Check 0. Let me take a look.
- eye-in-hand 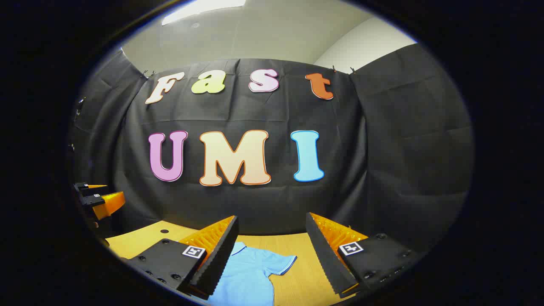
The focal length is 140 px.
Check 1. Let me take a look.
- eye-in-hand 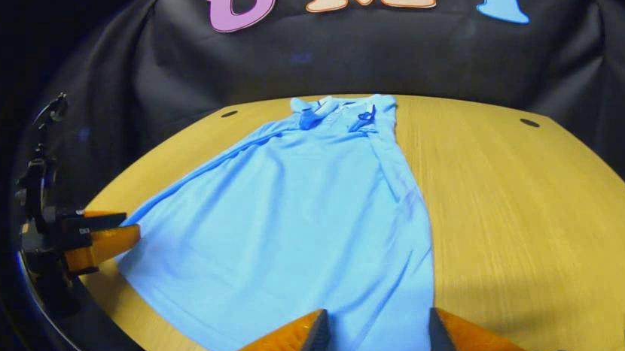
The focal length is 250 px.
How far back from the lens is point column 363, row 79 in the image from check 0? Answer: 814 mm
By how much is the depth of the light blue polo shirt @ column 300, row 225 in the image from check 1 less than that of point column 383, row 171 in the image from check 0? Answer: 399 mm
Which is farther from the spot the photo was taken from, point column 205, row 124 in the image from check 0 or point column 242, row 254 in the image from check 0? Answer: point column 205, row 124 in the image from check 0
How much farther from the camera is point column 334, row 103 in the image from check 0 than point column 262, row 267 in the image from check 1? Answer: 663 mm
